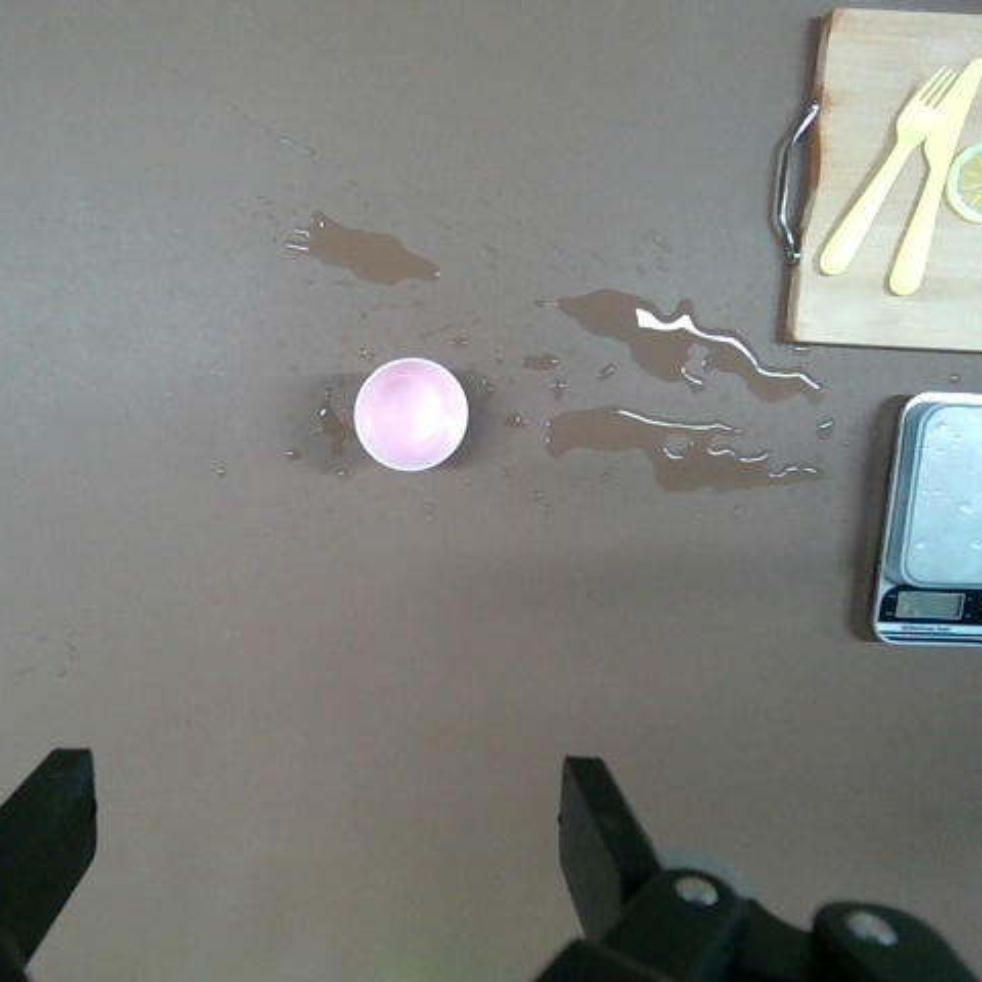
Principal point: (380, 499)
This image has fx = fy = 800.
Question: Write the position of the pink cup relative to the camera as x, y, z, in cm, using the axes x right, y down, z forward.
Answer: [2.3, -6.5, 57.8]

